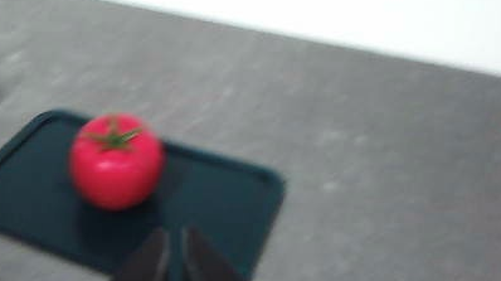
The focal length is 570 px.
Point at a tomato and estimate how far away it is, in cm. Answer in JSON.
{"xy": [116, 153], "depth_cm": 45.9}
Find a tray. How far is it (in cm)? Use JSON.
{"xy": [20, 194], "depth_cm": 50.5}
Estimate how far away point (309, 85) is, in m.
0.67
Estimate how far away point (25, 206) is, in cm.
49.4
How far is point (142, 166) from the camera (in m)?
0.46
